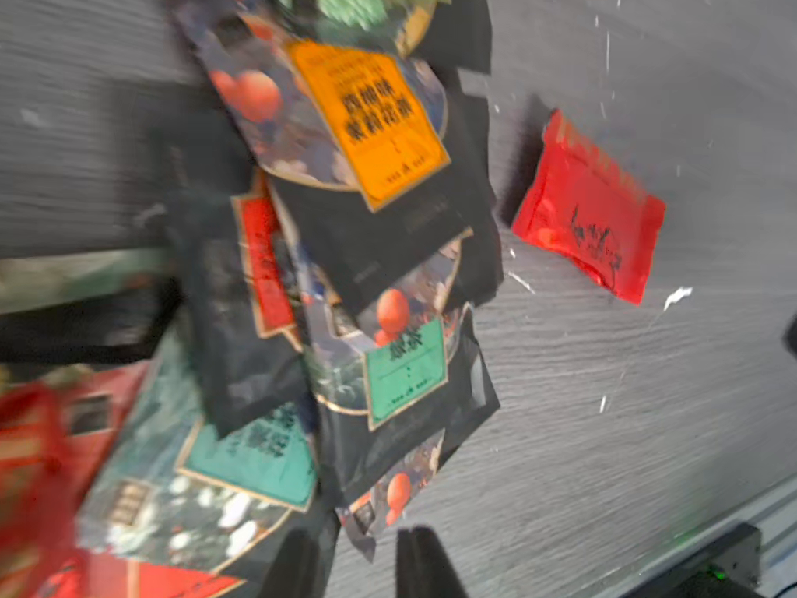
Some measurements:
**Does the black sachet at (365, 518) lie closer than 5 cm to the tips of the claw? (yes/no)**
No

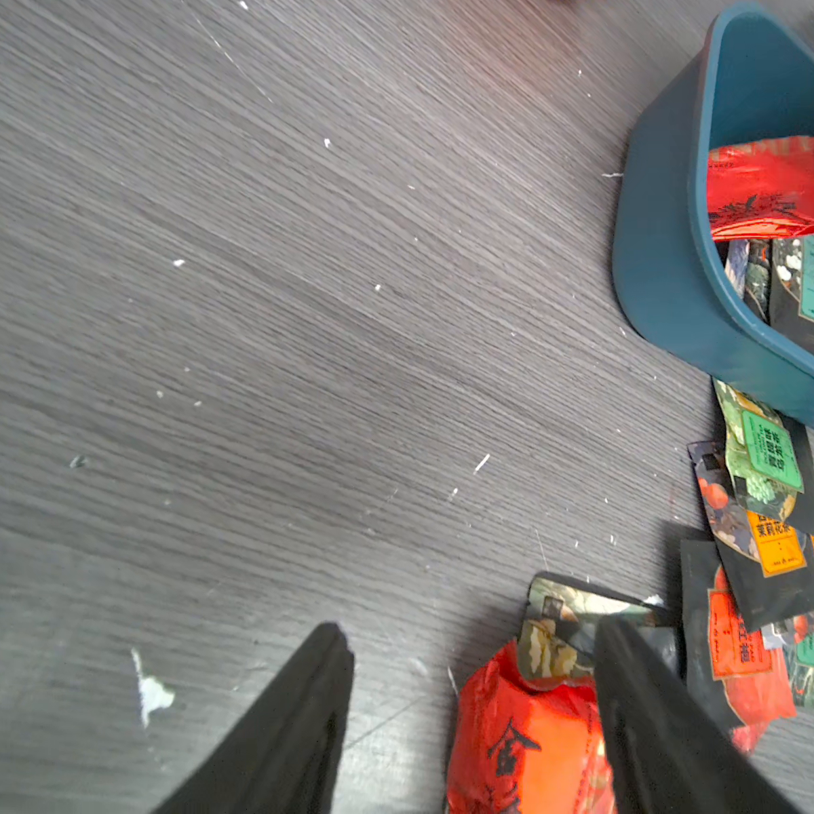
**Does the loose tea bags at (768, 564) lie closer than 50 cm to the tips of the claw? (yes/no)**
Yes

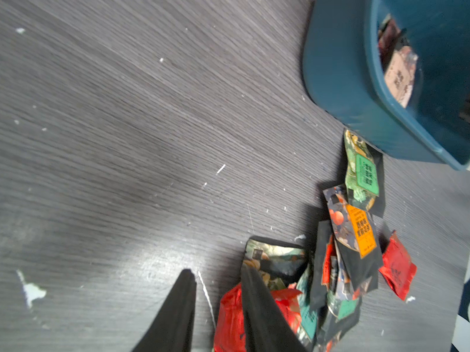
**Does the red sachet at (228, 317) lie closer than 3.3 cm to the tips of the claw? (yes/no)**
No

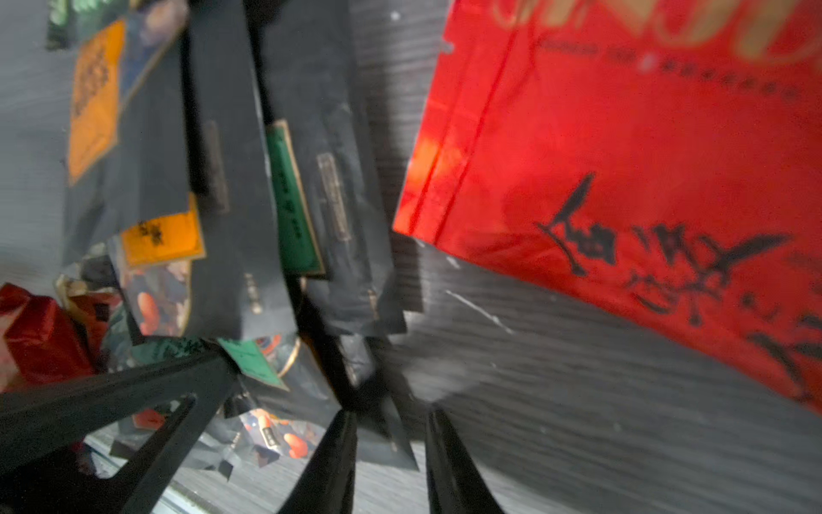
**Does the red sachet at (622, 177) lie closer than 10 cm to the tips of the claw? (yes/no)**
Yes

